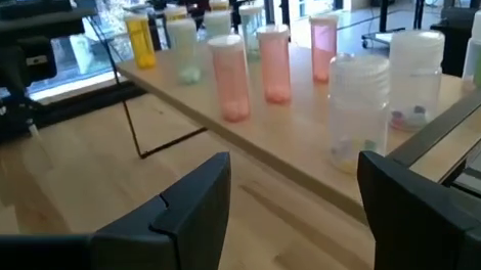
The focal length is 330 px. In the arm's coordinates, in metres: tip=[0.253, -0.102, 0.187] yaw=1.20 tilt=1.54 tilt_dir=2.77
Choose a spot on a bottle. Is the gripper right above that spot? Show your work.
Bottle: at (272, 34)
Where the gripper would land: below the picture
Gap right in the picture ≈ -0.007 m
Gap up in the picture ≈ 0.161 m
Picture right, in the arm's axes = (cos(yaw), sin(yaw)) = (cos(1.20), sin(1.20)) = (0.362, 0.932)
Picture up, in the arm's axes = (-sin(yaw), cos(yaw)) = (-0.932, 0.362)
Move = gap right · picture right + gap up · picture up = -0.007 · (0.362, 0.932) + 0.161 · (-0.932, 0.362) = (-0.153, 0.052) m
Goal = tip + move = (0.253, -0.102) + (-0.153, 0.052) = (0.100, -0.050) m
Distance to move = √((-0.153)² + 0.052²) = 0.162 m
Lined up (within 0.02 m)? 0.162 ≥ 0.02, so no
